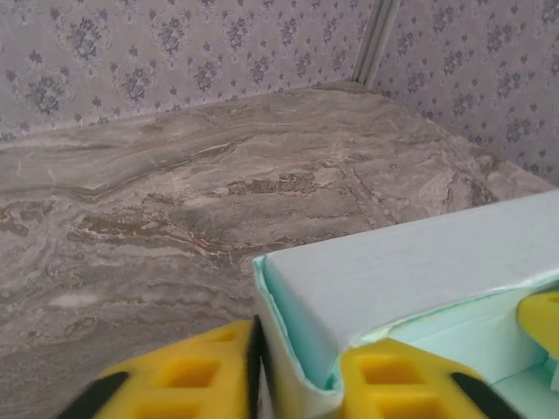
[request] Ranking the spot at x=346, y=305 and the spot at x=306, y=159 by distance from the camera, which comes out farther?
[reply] the spot at x=306, y=159
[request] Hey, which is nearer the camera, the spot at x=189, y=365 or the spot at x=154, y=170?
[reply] the spot at x=189, y=365
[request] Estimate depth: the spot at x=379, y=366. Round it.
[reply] 7 cm
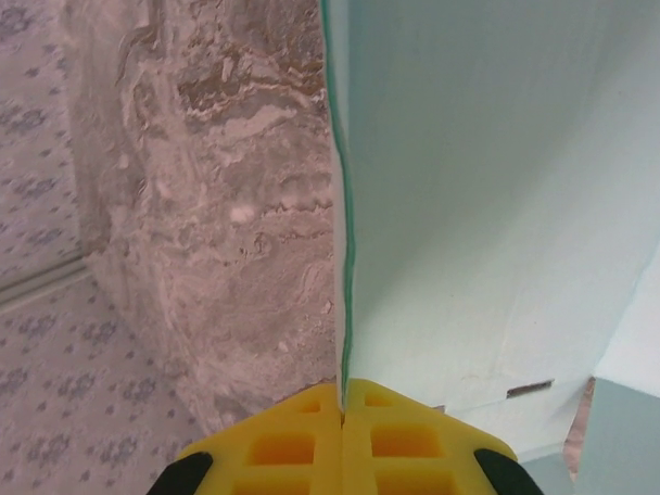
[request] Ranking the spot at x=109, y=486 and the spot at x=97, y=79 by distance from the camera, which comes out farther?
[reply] the spot at x=109, y=486
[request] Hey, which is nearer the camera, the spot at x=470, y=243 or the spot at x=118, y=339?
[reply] the spot at x=470, y=243
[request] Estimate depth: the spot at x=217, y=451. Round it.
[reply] 6 cm
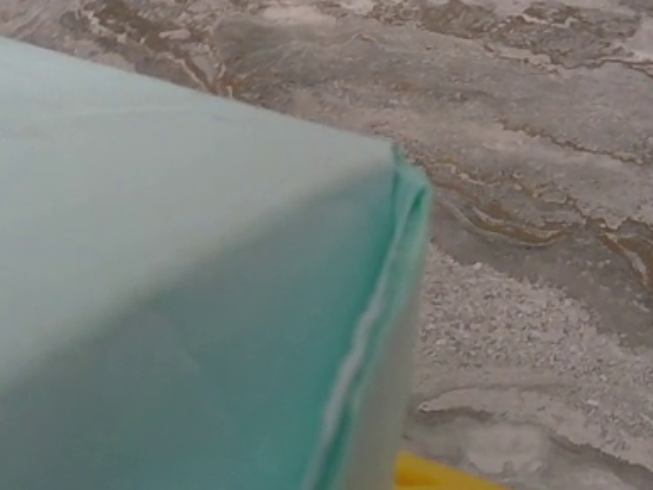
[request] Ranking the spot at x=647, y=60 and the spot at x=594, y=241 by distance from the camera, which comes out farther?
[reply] the spot at x=647, y=60
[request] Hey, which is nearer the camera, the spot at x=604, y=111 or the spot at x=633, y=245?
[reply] the spot at x=633, y=245
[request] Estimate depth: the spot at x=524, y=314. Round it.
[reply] 23 cm
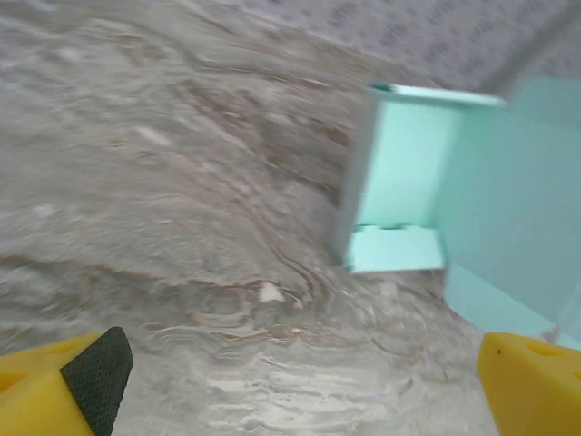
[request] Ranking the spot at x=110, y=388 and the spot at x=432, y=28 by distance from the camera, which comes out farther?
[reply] the spot at x=432, y=28
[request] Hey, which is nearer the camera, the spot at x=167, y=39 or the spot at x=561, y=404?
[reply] the spot at x=561, y=404
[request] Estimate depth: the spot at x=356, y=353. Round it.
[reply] 31 cm
